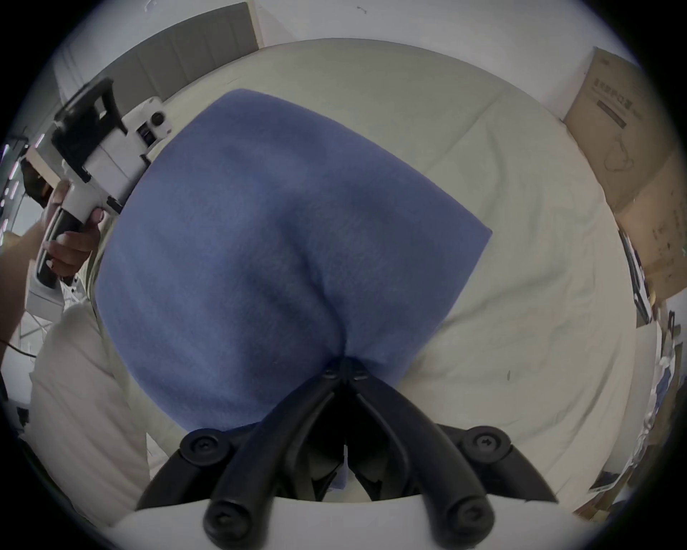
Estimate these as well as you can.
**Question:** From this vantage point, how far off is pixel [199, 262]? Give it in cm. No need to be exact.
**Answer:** ~10 cm

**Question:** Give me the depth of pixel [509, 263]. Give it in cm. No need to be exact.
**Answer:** ~11 cm

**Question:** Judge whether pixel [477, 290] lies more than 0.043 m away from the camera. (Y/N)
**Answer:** Y

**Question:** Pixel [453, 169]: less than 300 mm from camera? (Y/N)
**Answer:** Y

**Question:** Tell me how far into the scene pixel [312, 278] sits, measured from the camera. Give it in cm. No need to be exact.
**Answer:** ~10 cm

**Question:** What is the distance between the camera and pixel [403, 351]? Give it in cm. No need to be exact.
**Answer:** ~10 cm

